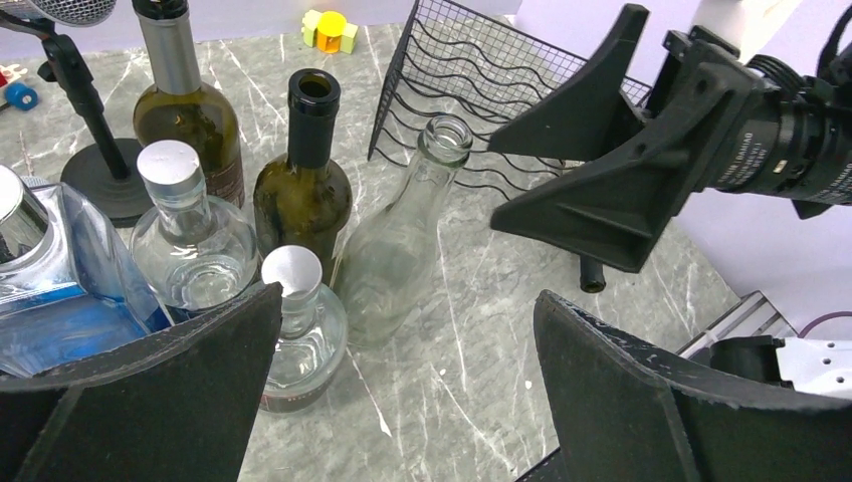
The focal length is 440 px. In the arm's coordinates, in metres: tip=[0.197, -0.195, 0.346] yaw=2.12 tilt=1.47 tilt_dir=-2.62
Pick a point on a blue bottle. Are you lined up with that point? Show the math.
Blue bottle: at (78, 301)
Where the gripper would land if it went straight down: (311, 439)
Error right in the image: about -0.124 m
Error up in the image: about 0.009 m
Image right, in the arm's axes = (cos(yaw), sin(yaw)) = (cos(2.12), sin(2.12)) = (-0.522, 0.853)
Image up, in the arm's axes = (-sin(yaw), cos(yaw)) = (-0.853, -0.522)
Move = error right * image right + error up * image up = -0.124 * (-0.522, 0.853) + 0.009 * (-0.853, -0.522) = (0.057, -0.110) m
Goal = tip + move = (0.197, -0.195) + (0.057, -0.110) = (0.254, -0.305) m
Length of the move = sqrt(0.057^2 + (-0.110)^2) = 0.124 m
Lined up (within 0.02 m)? 0.124 >= 0.02, so no
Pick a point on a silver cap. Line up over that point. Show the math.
Silver cap: at (25, 223)
Where the gripper would land if it went straight down: (311, 439)
Error right in the image: about -0.138 m
Error up in the image: about 0.024 m
Image right, in the arm's axes = (cos(yaw), sin(yaw)) = (cos(2.12), sin(2.12)) = (-0.522, 0.853)
Image up, in the arm's axes = (-sin(yaw), cos(yaw)) = (-0.853, -0.522)
Move = error right * image right + error up * image up = -0.138 * (-0.522, 0.853) + 0.024 * (-0.853, -0.522) = (0.052, -0.130) m
Goal = tip + move = (0.197, -0.195) + (0.052, -0.130) = (0.249, -0.325) m
Length of the move = sqrt(0.052^2 + (-0.130)^2) = 0.140 m
Lined up to begin with (within 0.02 m)? 0.140 >= 0.02, so no
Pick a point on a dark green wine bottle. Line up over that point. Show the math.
Dark green wine bottle: at (302, 188)
Where the gripper would land if it went straight down: (311, 439)
Error right in the image: about -0.047 m
Error up in the image: about 0.132 m
Image right, in the arm's axes = (cos(yaw), sin(yaw)) = (cos(2.12), sin(2.12)) = (-0.522, 0.853)
Image up, in the arm's axes = (-sin(yaw), cos(yaw)) = (-0.853, -0.522)
Move = error right * image right + error up * image up = -0.047 * (-0.522, 0.853) + 0.132 * (-0.853, -0.522) = (-0.088, -0.109) m
Goal = tip + move = (0.197, -0.195) + (-0.088, -0.109) = (0.109, -0.304) m
Length of the move = sqrt((-0.088)^2 + (-0.109)^2) = 0.140 m
Lined up to begin with (within 0.02 m)? 0.140 >= 0.02, so no
